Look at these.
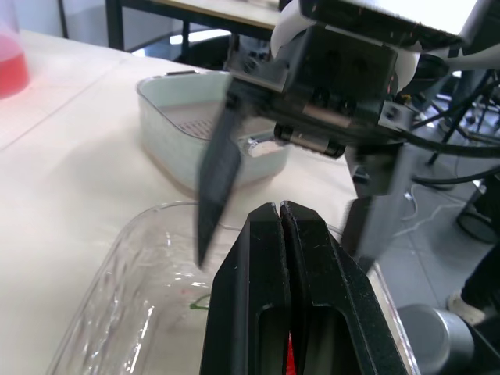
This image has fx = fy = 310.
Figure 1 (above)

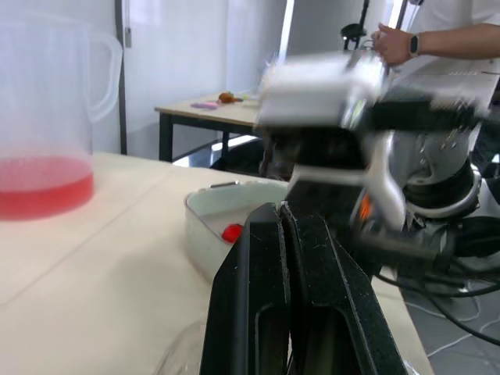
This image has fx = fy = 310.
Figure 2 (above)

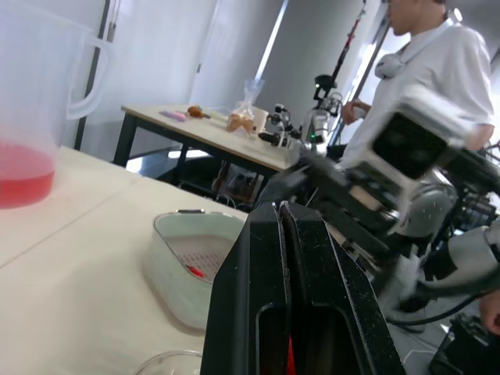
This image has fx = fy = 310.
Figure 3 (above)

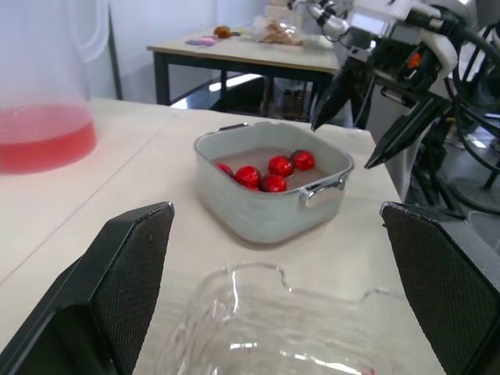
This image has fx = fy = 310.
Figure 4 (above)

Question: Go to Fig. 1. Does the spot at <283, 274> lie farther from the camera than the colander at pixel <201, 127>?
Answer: no

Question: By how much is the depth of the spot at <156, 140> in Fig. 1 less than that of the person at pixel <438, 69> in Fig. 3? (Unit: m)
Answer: 0.596 meters

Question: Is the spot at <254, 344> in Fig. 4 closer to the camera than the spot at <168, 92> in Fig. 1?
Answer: yes

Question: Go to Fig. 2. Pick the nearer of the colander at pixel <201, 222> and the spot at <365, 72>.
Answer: the spot at <365, 72>

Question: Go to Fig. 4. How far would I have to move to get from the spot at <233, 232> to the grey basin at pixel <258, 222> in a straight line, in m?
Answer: 0.048 meters

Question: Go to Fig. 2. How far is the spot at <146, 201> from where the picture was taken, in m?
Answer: 0.520 meters

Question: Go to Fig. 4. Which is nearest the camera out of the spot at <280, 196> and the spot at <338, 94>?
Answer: the spot at <280, 196>

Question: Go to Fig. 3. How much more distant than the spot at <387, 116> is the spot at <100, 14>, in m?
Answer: 0.920 meters

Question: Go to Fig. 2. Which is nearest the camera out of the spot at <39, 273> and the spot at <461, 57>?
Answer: the spot at <39, 273>

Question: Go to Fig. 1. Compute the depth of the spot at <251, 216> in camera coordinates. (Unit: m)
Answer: 0.080 meters

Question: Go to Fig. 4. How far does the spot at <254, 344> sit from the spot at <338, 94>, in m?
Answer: 0.261 meters

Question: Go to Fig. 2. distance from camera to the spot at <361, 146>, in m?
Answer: 0.120 meters

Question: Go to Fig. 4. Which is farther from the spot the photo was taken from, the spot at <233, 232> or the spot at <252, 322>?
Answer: the spot at <233, 232>

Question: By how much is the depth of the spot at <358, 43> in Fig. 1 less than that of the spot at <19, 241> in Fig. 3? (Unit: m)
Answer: 0.254 meters

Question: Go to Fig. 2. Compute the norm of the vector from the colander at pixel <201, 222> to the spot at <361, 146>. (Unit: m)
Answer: 0.231 meters

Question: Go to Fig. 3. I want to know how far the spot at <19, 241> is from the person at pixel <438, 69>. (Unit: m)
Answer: 1.088 meters

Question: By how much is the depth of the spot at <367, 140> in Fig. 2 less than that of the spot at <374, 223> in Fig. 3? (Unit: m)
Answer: 0.067 meters

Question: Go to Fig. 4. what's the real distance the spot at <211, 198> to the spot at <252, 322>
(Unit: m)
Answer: 0.141 meters

